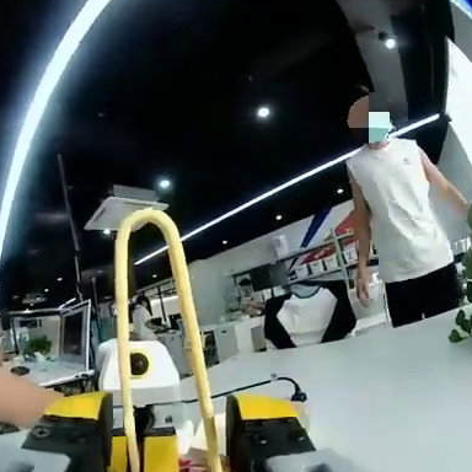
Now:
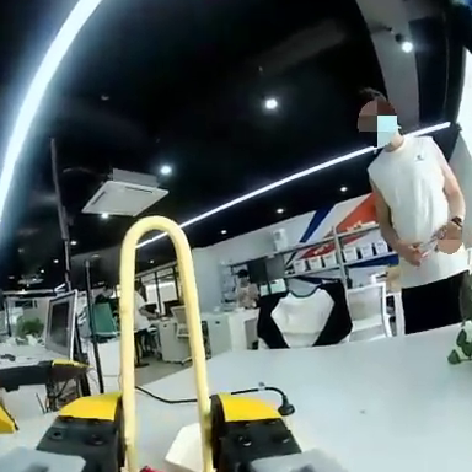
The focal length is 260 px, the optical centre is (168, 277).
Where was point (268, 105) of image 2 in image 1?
[260, 113]
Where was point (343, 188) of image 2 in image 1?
[339, 190]
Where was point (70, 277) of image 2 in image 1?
[81, 289]
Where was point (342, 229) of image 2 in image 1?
[341, 231]
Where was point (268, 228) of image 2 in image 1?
[268, 235]
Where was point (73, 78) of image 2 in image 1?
[70, 96]
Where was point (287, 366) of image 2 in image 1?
[296, 361]
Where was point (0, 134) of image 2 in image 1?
[1, 154]
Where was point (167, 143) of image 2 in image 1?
[165, 157]
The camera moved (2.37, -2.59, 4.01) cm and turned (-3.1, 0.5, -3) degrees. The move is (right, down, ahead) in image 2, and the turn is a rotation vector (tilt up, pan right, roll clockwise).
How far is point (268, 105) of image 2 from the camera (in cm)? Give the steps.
Same point in image 1: (260, 113)
Lens distortion: too large to triangulate
Estimated depth ≈ 191.0 cm
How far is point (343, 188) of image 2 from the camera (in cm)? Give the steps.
Same point in image 1: (339, 190)
Lens distortion: too large to triangulate
Estimated depth ≈ 402.3 cm
